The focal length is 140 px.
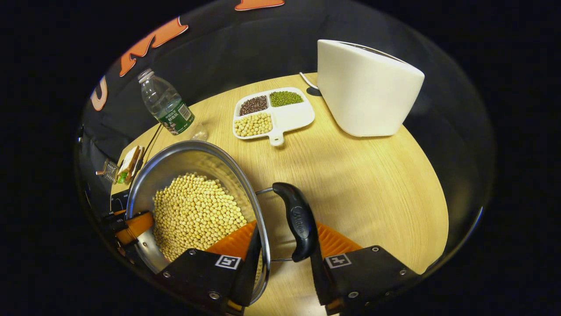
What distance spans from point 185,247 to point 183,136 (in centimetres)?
24.8

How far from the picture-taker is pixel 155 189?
0.207 metres

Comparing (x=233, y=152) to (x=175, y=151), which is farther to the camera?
(x=233, y=152)

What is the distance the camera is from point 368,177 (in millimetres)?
199

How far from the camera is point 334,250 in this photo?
3.26 inches

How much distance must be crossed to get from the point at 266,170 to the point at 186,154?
13.6 cm

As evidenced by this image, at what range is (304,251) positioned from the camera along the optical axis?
3.83 inches

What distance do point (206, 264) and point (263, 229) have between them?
0.058 meters

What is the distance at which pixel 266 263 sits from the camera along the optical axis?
0.094 metres

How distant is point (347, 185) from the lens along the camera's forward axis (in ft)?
0.664

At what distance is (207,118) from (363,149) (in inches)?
15.93

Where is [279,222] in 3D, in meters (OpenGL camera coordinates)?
(0.004, -0.080, -0.192)

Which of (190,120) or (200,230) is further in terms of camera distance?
(190,120)

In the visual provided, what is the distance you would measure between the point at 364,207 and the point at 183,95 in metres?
0.708

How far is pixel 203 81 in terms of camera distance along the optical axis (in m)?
0.410

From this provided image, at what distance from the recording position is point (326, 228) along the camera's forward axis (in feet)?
0.387

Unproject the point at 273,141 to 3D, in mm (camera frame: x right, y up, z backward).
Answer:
(-6, 57, -240)

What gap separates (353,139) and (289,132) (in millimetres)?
128

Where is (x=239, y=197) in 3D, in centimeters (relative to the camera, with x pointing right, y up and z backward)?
(-5.2, -4.0, -19.2)

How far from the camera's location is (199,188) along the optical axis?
0.710 ft

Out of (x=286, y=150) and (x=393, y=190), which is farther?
(x=286, y=150)
